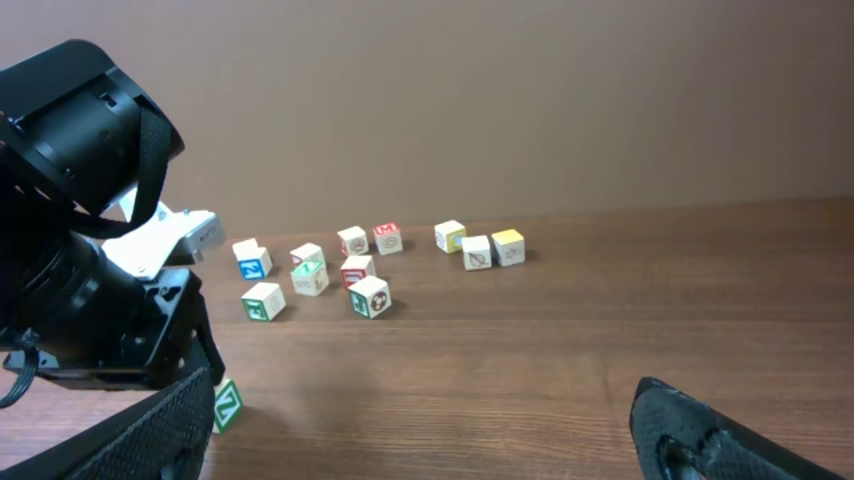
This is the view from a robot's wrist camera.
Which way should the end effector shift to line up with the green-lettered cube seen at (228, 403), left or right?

Left

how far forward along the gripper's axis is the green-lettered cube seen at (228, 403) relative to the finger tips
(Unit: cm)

18.0 centimetres

